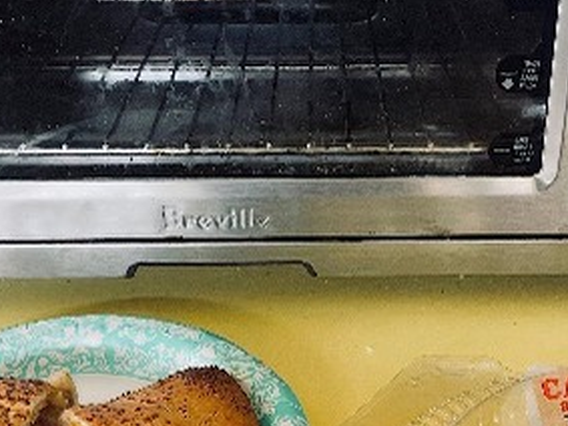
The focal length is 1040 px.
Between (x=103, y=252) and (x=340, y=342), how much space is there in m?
0.18

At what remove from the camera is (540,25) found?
0.64 meters

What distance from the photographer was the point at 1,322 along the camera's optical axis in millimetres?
769

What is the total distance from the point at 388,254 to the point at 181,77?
7.3 inches

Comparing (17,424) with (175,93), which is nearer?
(17,424)

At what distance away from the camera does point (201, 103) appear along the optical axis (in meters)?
0.70

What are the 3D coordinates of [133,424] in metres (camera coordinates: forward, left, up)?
(0.57, 0.08, -0.11)

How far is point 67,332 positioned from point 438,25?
0.32m

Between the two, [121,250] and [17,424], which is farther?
[121,250]

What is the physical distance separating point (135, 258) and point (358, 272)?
0.16 m

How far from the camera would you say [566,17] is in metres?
0.63

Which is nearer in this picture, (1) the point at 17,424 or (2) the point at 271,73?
(1) the point at 17,424

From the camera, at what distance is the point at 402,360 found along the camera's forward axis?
0.71 metres

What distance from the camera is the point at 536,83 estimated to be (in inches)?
25.9

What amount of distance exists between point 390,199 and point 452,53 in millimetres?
104

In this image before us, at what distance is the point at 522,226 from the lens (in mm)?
699

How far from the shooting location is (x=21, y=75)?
696mm

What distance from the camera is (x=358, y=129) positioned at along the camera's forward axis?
686 mm

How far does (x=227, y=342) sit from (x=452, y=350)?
160 mm

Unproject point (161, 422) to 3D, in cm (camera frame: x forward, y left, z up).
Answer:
(57, 7, -11)

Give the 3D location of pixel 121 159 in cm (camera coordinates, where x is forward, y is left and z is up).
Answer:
(69, 11, 4)
